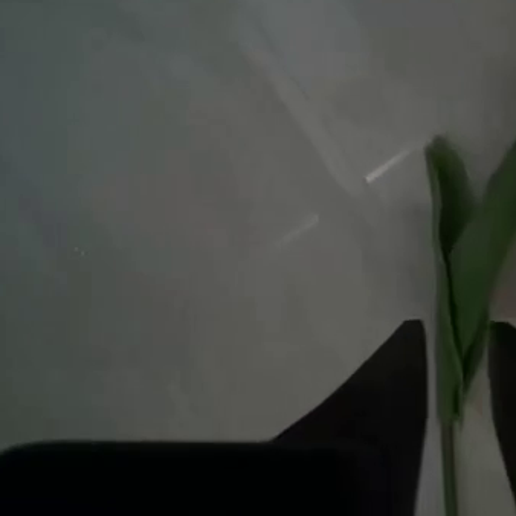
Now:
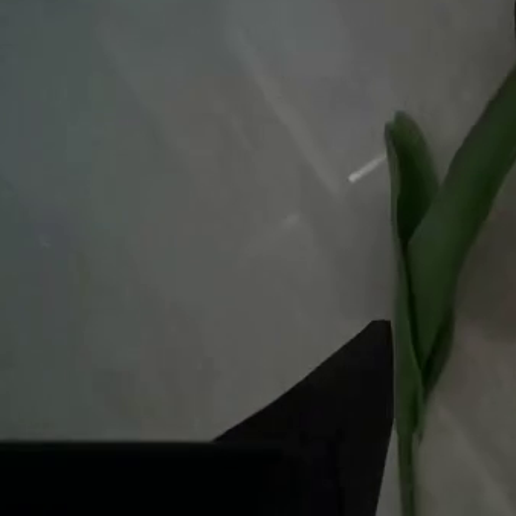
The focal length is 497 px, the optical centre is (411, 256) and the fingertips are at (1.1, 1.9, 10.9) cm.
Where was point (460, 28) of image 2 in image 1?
[487, 56]
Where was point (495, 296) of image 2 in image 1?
out of view
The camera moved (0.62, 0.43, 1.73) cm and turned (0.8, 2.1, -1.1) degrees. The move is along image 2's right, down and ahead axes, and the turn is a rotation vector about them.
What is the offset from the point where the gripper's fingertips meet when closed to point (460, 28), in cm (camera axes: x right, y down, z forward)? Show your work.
In image 1: (487, 56)
Lens distortion: small
With the camera's turn undone = (487, 56) rotated by (-0.8, -2.1, 1.1) degrees = (472, 66)
Shift in y = 66 − 28 = 38 px
Pixels from centre = 66 − 256 = -190 px
Depth = (focal length × move down − pixels from centre × move ahead) / shift = (497 × 0.43 − (-190) × 1.73) / 38 = (213.71 − (-328.7)) / 38 = 542.41 / 38 = 14.3 cm
Right of the camera = (x − centre x) × depth / focal length = (460 − 411) × 14.3 / 497 = 1.4 cm
Down from the camera = (y − centre y) × depth / focal length = (28 − 256) × 14.3 / 497 = -6.6 cm
From the fingertips = (right, down, depth) − fingertips = (1.4, -6.6, 14.3) − (1.1, 1.9, 10.9) = (0.3, -8.5, 3.4) cm
Between the fingers? no
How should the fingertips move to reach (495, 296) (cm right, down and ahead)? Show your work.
In image 1: out of view, so can't triangulate
Estimated depth ≈ 14.2 cm
Right of the camera = (x − centre x) × depth / focal length = (495 − 411) × 14.2 / 497 = 2.4 cm
Down from the camera = (y − centre y) × depth / focal length = (296 − 256) × 14.2 / 497 = 1.1 cm
From the fingertips = (right, down, depth) − fingertips = (2.4, 1.1, 14.2) − (1.1, 1.9, 10.9) = (1.3, -0.8, 3.3) cm
Between the fingers? no
